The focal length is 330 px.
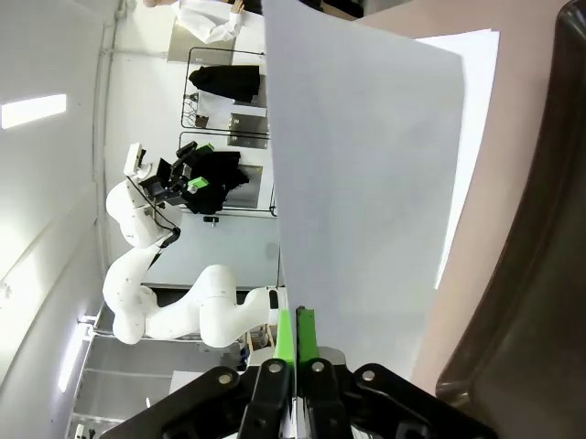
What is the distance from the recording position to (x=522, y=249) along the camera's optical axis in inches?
8.73

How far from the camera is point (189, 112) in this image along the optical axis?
388.1cm

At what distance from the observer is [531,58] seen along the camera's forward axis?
215 mm

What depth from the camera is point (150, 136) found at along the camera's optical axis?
397.1cm

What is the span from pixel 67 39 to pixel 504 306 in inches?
145.58

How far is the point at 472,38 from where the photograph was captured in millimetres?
285

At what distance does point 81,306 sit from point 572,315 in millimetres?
4535

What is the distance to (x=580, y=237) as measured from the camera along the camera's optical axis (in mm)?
178

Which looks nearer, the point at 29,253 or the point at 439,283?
the point at 439,283

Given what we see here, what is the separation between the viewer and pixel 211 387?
87mm

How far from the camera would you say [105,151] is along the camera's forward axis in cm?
393.5

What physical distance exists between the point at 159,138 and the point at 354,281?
4.427 metres

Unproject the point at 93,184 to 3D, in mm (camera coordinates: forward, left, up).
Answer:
(3800, 2697, 594)

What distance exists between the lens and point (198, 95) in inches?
149.22

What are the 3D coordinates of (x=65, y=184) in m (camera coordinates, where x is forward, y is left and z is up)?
(2.958, 2.512, 0.486)

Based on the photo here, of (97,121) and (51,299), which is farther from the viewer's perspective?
(97,121)

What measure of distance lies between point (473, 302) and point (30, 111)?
314.0 centimetres

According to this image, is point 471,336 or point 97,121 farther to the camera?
point 97,121

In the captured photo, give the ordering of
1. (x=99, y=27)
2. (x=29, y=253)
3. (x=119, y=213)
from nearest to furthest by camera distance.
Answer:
(x=119, y=213)
(x=29, y=253)
(x=99, y=27)

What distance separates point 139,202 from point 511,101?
731mm

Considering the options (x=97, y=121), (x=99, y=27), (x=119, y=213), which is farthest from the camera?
(x=97, y=121)

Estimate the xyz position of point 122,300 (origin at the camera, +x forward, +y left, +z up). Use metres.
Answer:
(0.876, 0.520, -0.212)

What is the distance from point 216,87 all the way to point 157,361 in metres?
3.416
